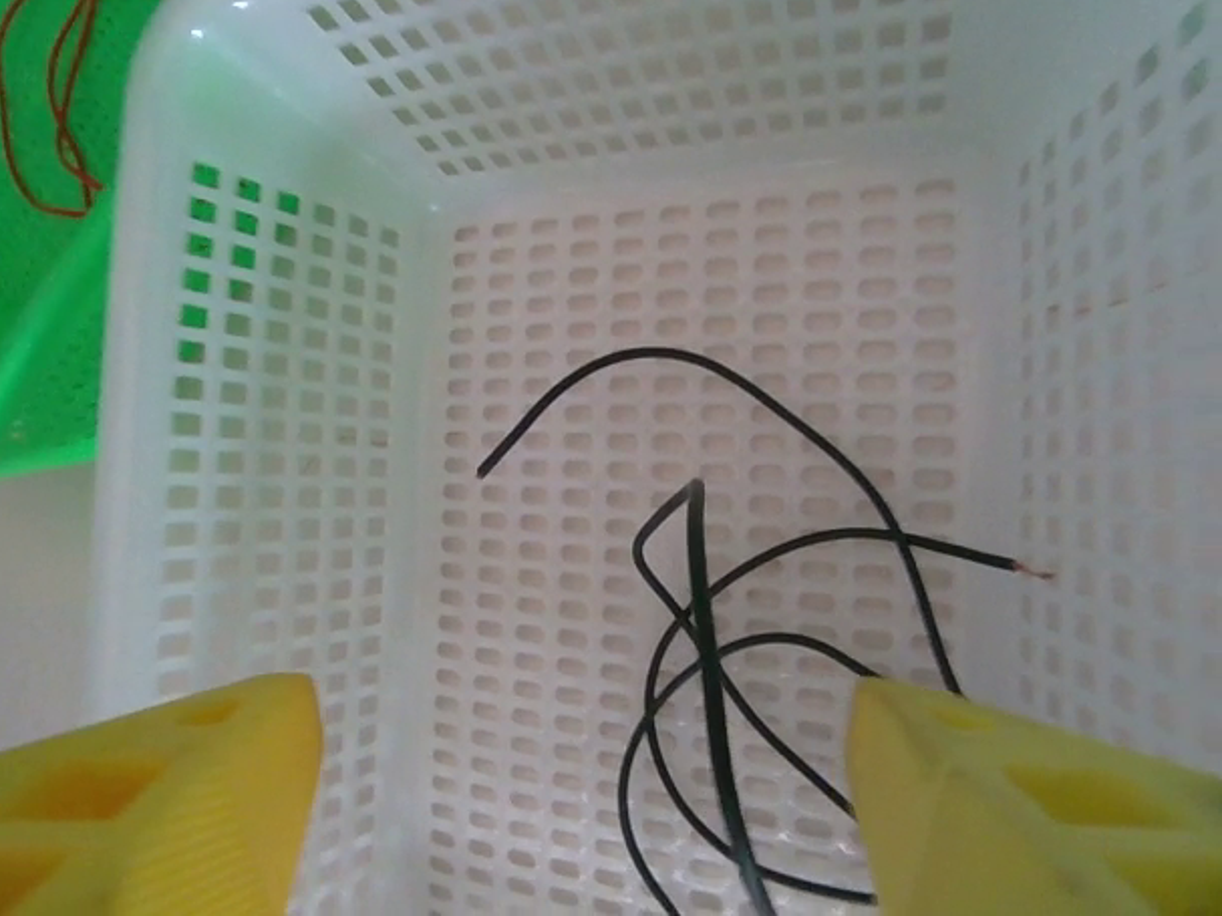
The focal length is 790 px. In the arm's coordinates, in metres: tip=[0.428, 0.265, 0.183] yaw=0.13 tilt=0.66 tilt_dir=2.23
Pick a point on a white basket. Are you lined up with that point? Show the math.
White basket: pixel (274, 355)
Where the gripper would land if lowered vertically: (772, 589)
Offset right in the picture ≈ -0.140 m
Offset up in the picture ≈ 0.071 m
Picture right, in the arm's axes = (cos(yaw), sin(yaw)) = (cos(0.13), sin(0.13)) = (0.992, 0.130)
Picture up, in the arm's axes = (-sin(yaw), cos(yaw)) = (-0.130, 0.992)
Move = offset right * picture right + offset up * picture up = -0.140 * (0.992, 0.130) + 0.071 * (-0.130, 0.992) = (-0.148, 0.052) m
Target = tip + move = (0.428, 0.265) + (-0.148, 0.052) = (0.280, 0.317) m
Distance to move = sqrt((-0.148)^2 + 0.052^2) = 0.157 m
Lined up (within 0.02 m)? 0.157 >= 0.02, so no
